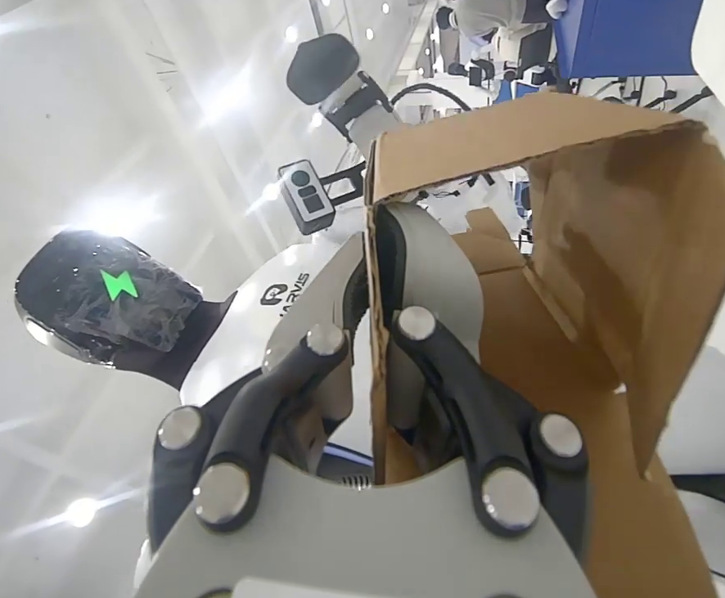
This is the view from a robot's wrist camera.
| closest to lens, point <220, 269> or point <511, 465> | point <511, 465> |
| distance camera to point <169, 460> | 0.07 metres |
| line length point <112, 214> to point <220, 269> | 1.27 metres |
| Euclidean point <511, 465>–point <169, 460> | 0.06 metres |
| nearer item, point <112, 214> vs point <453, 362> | point <453, 362> |
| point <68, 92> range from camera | 2.58 metres |
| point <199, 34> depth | 3.37 metres |
